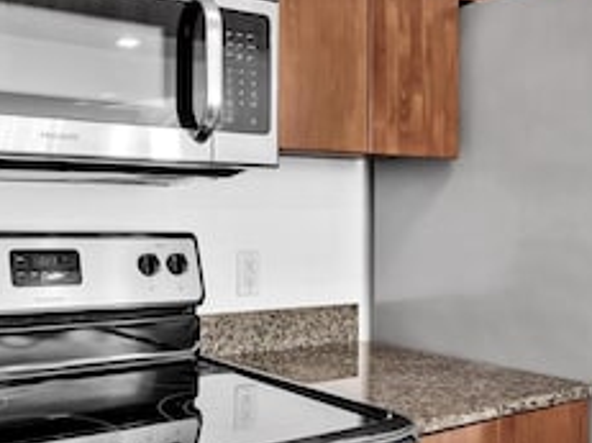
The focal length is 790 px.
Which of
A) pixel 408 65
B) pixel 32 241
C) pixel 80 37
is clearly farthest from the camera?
pixel 408 65

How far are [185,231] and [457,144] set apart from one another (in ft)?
2.43

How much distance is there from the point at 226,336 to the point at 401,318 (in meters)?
0.53

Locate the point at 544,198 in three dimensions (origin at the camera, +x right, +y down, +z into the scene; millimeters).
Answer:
(550, -52, 1980)

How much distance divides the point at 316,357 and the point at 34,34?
116 centimetres

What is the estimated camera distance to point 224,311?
2.04 meters

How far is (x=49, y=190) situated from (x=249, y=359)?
0.68 metres

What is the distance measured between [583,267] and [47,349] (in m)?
1.18

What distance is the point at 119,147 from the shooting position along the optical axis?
140cm

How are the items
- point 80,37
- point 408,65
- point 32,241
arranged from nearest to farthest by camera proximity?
point 80,37, point 32,241, point 408,65

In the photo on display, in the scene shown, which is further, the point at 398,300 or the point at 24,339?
the point at 398,300

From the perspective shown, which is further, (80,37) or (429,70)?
(429,70)

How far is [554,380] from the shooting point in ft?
6.33

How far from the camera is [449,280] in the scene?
217 cm

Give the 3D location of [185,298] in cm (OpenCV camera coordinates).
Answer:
(-27, 18, 186)

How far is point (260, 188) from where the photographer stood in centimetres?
212

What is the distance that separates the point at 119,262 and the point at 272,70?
544 mm

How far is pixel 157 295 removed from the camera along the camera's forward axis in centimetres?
181

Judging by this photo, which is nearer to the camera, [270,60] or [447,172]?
[270,60]

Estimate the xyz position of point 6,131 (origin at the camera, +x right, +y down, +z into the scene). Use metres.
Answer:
(-0.48, -0.15, 1.25)

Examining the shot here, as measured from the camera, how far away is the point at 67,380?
163 centimetres

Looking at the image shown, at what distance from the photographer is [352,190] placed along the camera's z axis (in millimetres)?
2357

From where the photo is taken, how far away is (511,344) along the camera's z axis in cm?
204
